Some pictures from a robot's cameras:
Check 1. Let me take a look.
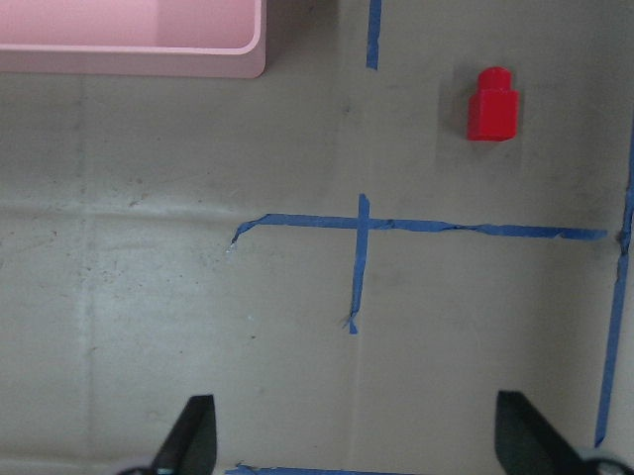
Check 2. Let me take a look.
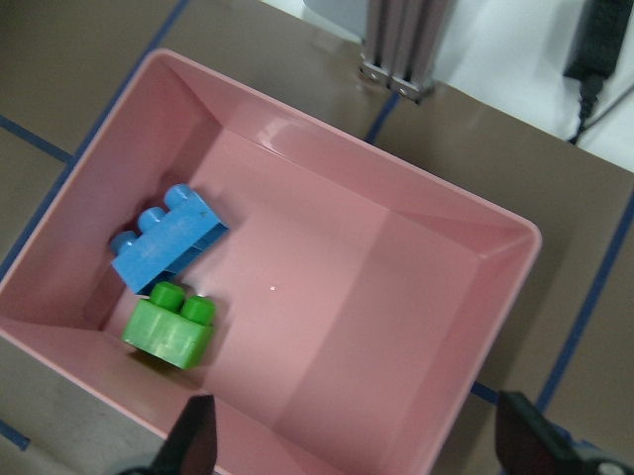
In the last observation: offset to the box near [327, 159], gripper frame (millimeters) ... 6 left, 103 up, 235 forward
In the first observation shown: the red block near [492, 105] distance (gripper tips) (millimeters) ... 298
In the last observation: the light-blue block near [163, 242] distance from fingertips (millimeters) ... 284
